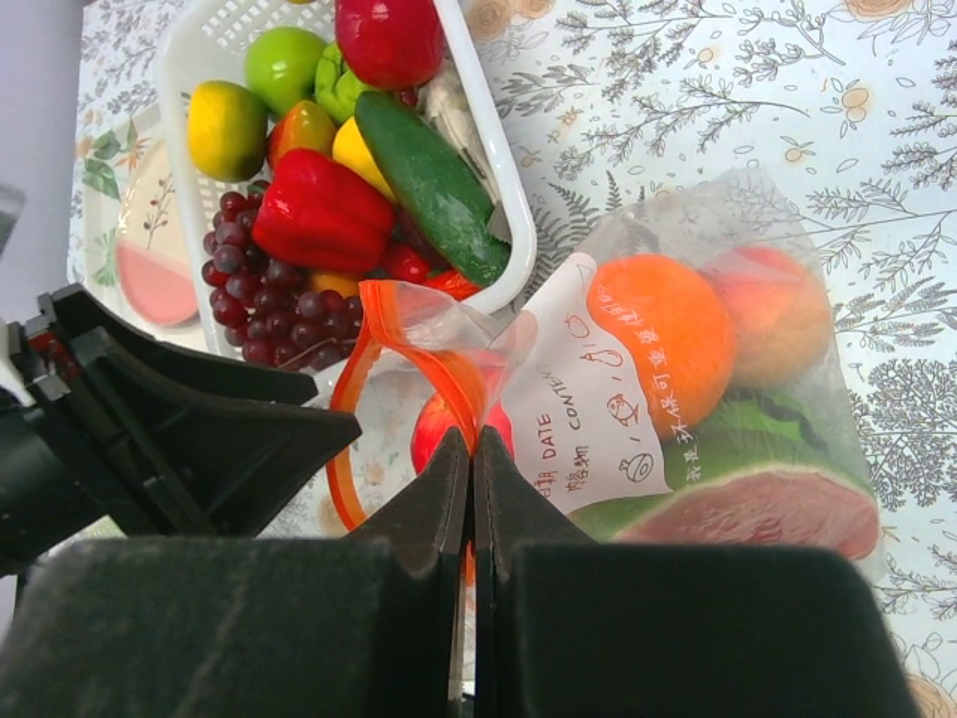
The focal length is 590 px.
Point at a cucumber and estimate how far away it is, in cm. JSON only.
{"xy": [434, 183], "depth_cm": 34.3}
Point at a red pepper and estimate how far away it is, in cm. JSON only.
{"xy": [323, 217], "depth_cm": 38.5}
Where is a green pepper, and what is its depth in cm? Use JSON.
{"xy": [340, 89], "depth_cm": 43.5}
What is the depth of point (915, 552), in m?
0.312
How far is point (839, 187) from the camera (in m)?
0.338
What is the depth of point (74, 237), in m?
0.731
